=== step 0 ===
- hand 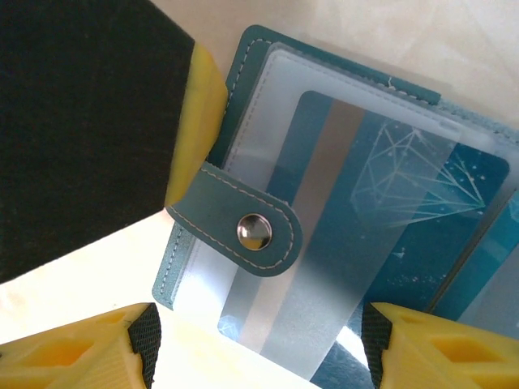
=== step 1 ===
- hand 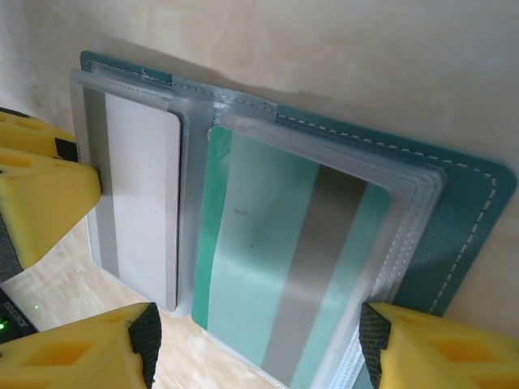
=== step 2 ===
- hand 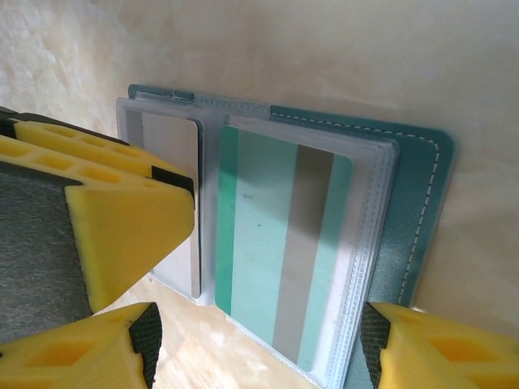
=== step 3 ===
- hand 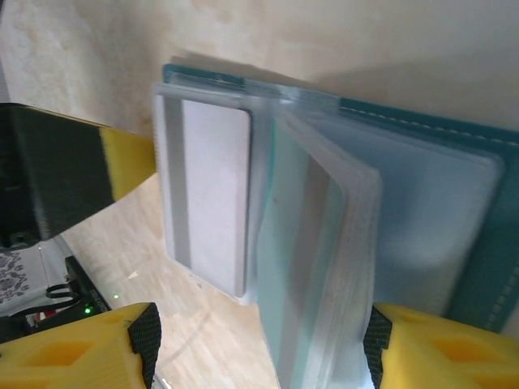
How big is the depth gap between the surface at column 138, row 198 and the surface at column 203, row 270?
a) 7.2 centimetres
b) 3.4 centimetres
a)
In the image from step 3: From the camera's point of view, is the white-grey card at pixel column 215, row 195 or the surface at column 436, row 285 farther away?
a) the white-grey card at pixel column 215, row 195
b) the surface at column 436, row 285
a)
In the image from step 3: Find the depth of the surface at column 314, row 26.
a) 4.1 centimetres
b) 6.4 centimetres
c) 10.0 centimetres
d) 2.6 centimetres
c)
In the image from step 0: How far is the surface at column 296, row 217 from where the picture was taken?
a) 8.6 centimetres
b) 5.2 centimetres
a)
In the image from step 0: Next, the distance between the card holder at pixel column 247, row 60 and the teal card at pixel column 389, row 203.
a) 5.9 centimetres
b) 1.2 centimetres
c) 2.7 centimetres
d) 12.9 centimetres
a)
